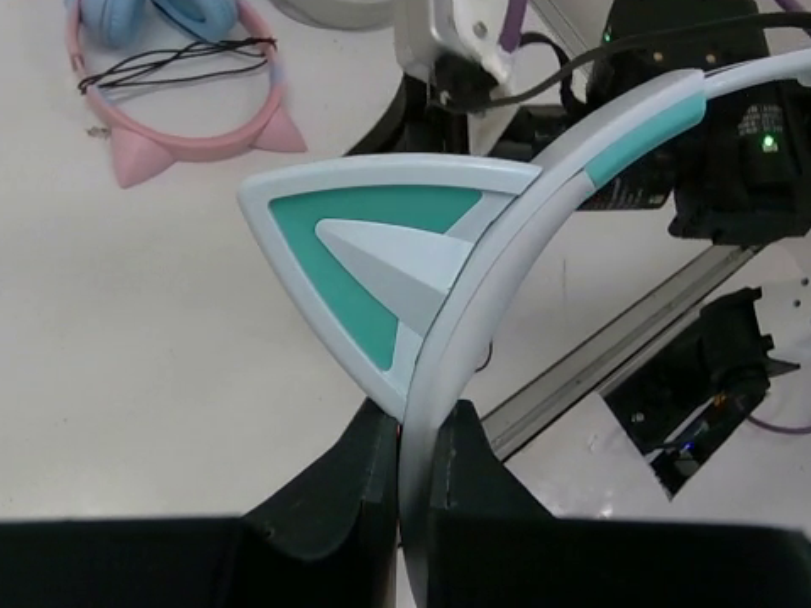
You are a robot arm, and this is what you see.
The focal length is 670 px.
depth of the cat ear @ [139, 158] -> 21.7 inches
What's the minimum gripper opening that fits around the cat ear @ [139, 158]? -> 1.5 inches
